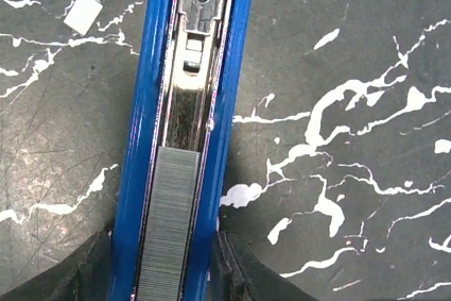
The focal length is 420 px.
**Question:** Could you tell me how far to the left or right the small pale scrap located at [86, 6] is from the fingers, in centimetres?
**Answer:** Looks like 2.4 cm left.

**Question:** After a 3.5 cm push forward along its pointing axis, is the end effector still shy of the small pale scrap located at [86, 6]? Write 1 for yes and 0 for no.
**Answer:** 1

